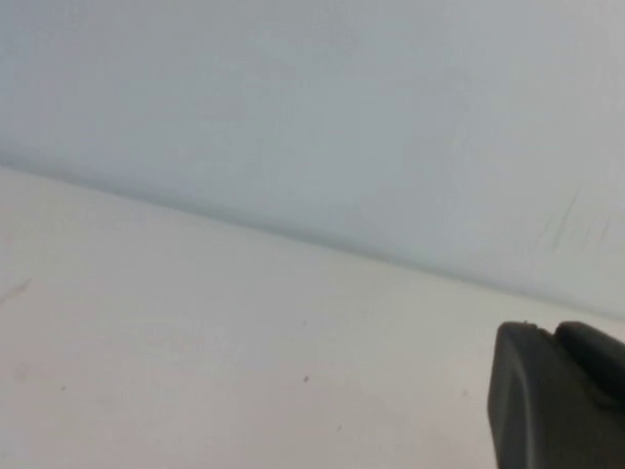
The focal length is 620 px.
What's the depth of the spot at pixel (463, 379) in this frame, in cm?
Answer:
Looks like 48.2 cm.
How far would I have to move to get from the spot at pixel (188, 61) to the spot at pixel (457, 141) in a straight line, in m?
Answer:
roughly 0.270 m
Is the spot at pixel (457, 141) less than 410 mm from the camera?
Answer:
no
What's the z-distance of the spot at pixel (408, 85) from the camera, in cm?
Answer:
58.9 cm, roughly.
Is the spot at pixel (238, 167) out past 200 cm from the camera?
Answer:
no
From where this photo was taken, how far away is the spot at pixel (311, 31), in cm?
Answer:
I'd say 57.3 cm.
